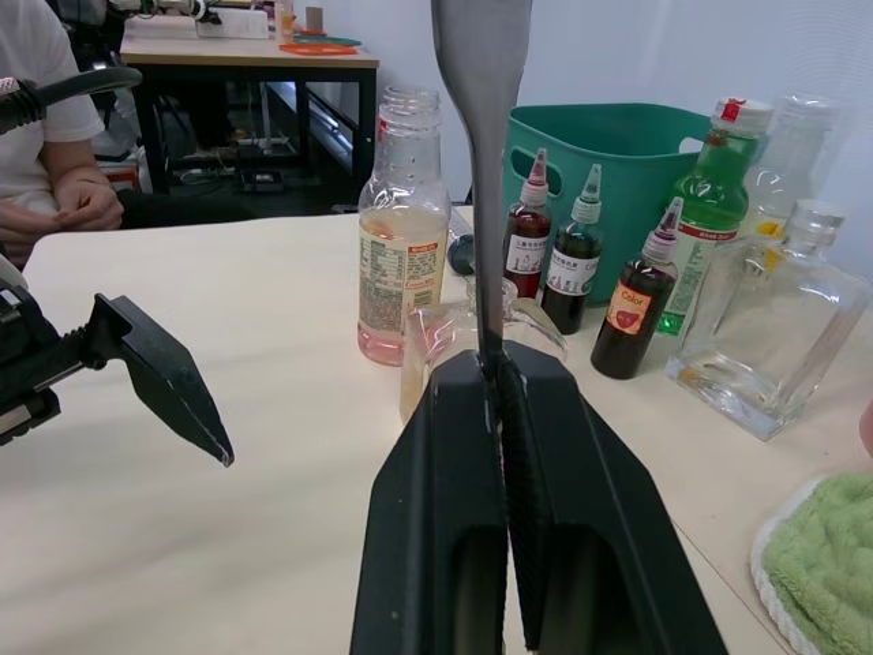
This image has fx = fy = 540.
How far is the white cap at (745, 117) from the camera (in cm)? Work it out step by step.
Actual size ≈ 3.9 cm
Edges: (714, 111), (768, 122)
Size in the image = sqrt((768 - 714)^2 + (122 - 111)^2) = 55 px
Distance = focal length * actual size / size in the image = 540 * 3.9 / 55 = 38.3 cm
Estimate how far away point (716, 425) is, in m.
0.398
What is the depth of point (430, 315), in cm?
32.5
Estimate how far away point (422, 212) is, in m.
0.357
